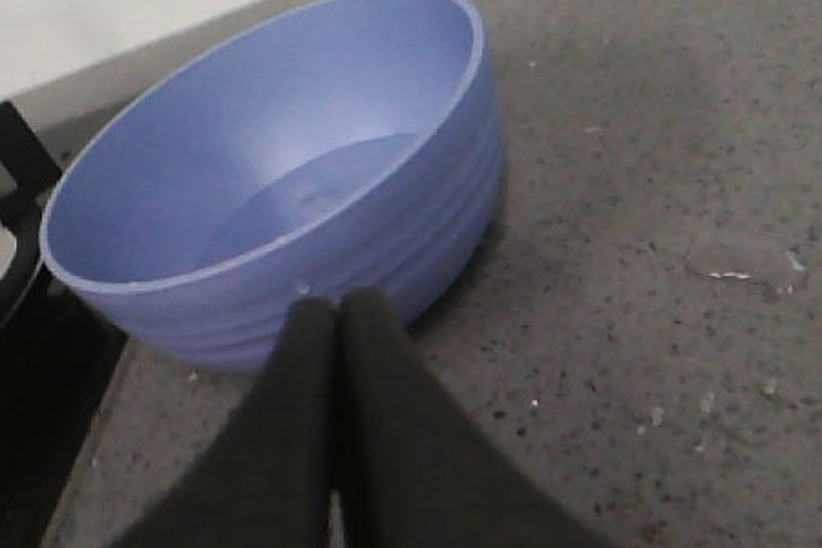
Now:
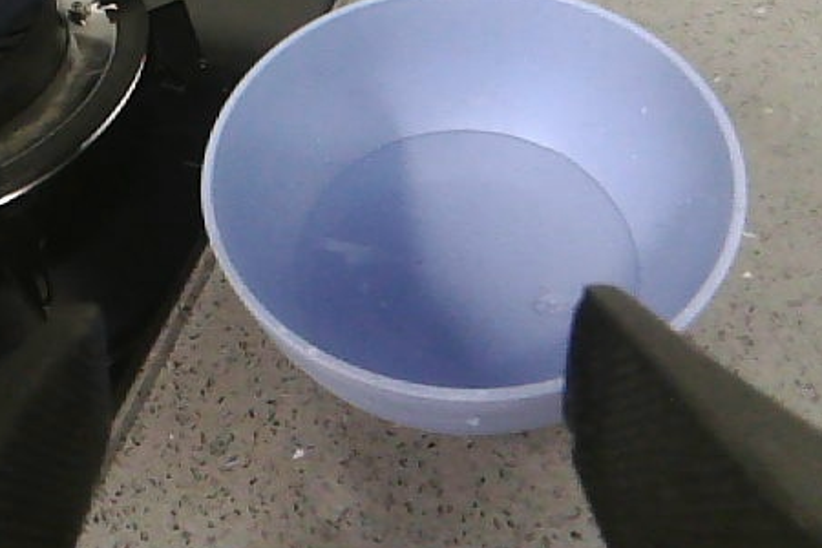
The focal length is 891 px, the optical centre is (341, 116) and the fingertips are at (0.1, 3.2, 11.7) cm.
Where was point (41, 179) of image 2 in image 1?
out of view
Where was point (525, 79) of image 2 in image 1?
[341, 85]
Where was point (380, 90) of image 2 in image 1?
[226, 149]
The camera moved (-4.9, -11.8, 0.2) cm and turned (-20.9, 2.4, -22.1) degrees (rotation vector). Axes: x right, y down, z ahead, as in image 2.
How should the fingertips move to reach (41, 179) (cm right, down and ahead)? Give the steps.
Match in image 1: out of view, so can't triangulate
Estimated depth ≈ 34.3 cm
Right of the camera = (x - centre x) * depth / focal length = (41 - 341) * 34.3 / 891 = -11.5 cm
Down from the camera = (y - centre y) * depth / focal length = (179 - 116) * 34.3 / 891 = 2.4 cm
Offset = (right, down, depth) - fingertips = (-11.5, 2.4, 34.3) - (0.1, 3.2, 11.7) = (-11.6, -0.8, 22.6) cm
Between the fingers? no
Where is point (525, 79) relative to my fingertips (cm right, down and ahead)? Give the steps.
Match in image 1: (341, 85)
Lens distortion: small
Without the rotation = (341, 85) rotated by (20.9, -2.4, 22.1) degrees = (381, -257)
Shift in y = -257 - 79 = -336 px
Pixels from centre = -257 - 116 = -373 px
Depth = (focal length * move down - pixels from centre * move ahead) / shift = (891 * (-11.8) - (-373) * 0.2) / (-336) = (-10513.8 - (-74.6)) / (-336) = -10439.2 / (-336) = 31.1 cm
Right of the camera = (x - centre x) * depth / focal length = (525 - 341) * 31.1 / 891 = 6.4 cm
Down from the camera = (y - centre y) * depth / focal length = (79 - 116) * 31.1 / 891 = -1.3 cm
Offset = (right, down, depth) - fingertips = (6.4, -1.3, 31.1) - (0.1, 3.2, 11.7) = (6.3, -4.5, 19.4) cm
Between the fingers? no
